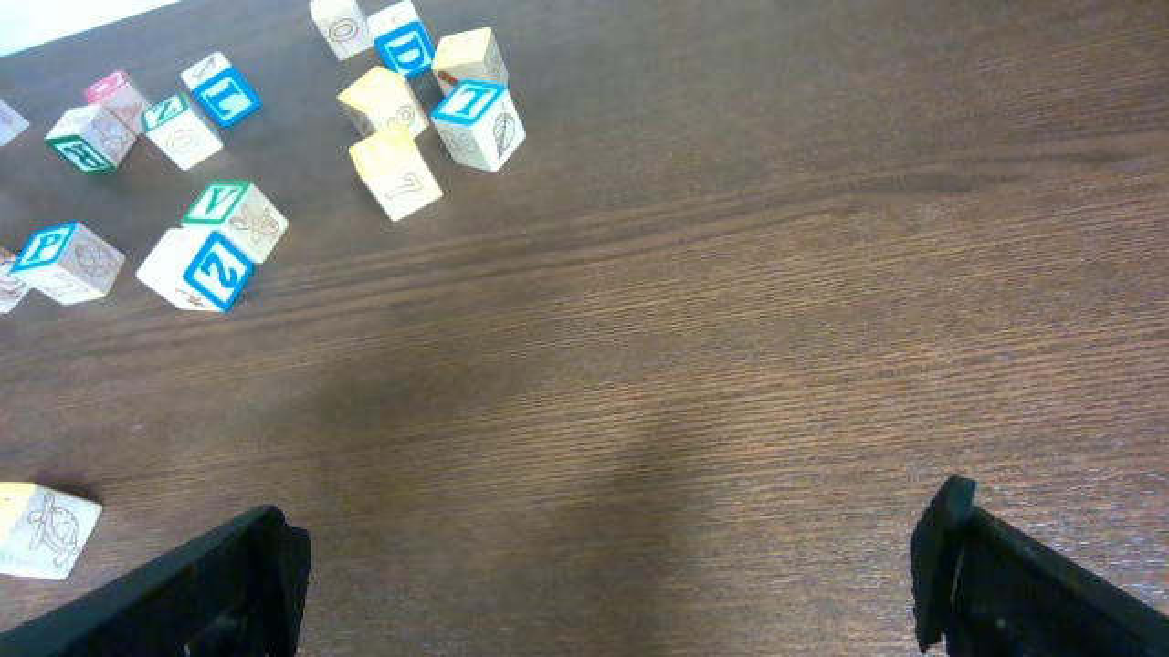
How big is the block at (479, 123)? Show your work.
Physical size ≈ 4.2 cm
Opposite edges: (450, 93), (510, 154)
Apparent size = √((510 − 450)² + (154 − 93)²) = 86 px
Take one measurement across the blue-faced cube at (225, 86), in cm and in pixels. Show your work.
Physical size ≈ 3.2 cm
Opposite edges: (201, 105), (240, 75)
Apparent size = √((240 − 201)² + (105 − 75)²) = 49 px
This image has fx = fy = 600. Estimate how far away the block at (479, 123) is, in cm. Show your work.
Depth = focal length × physical size ÷ apparent size = 600 × 4.2 ÷ 86 = 29.3 cm
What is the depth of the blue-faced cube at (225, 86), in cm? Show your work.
Depth = focal length × physical size ÷ apparent size = 600 × 3.2 ÷ 49 = 39.2 cm
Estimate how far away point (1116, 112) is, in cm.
23.3
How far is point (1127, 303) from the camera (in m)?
0.19
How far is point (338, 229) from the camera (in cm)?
31.1
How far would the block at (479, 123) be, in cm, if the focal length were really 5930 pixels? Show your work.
Depth = focal length × physical size ÷ apparent size = 5930 × 4.2 ÷ 86 = 289.6 cm
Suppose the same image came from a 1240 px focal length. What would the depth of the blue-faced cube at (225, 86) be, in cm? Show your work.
Depth = focal length × physical size ÷ apparent size = 1240 × 3.2 ÷ 49 = 81.0 cm
